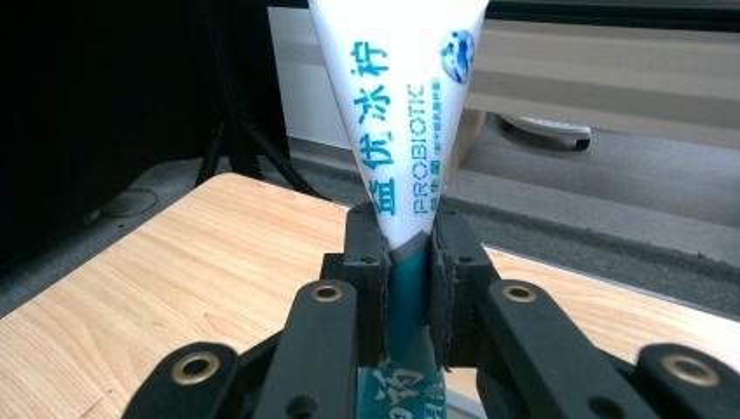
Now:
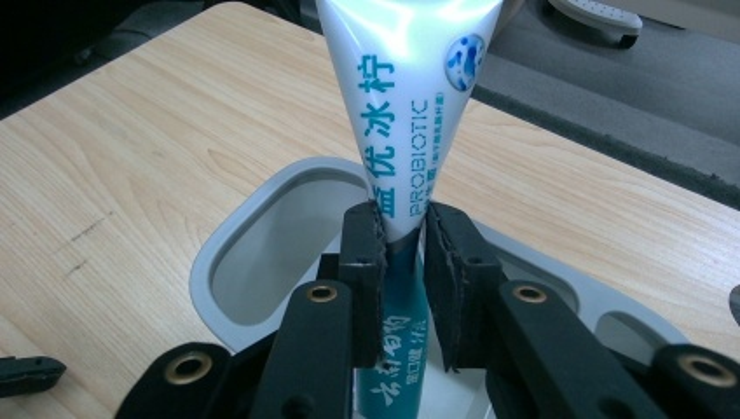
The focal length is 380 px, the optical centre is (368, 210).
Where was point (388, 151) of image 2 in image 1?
moved
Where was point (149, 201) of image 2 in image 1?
[148, 373]
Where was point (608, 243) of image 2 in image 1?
hidden
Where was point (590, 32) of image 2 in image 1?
[548, 140]
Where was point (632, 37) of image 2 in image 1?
[585, 140]
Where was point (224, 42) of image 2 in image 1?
[218, 210]
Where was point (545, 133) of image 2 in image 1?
[507, 257]
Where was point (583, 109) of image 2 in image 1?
[559, 207]
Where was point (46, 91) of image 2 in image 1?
[54, 253]
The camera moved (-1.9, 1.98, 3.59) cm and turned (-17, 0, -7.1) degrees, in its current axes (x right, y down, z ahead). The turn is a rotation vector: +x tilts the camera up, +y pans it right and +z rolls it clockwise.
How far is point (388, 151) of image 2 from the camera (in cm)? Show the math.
In image 1: it moved, so can't triangulate
Depth ≈ 8.1 cm
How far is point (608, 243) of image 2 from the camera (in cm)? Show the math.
In image 1: hidden, so can't triangulate
Depth ≈ 26.2 cm
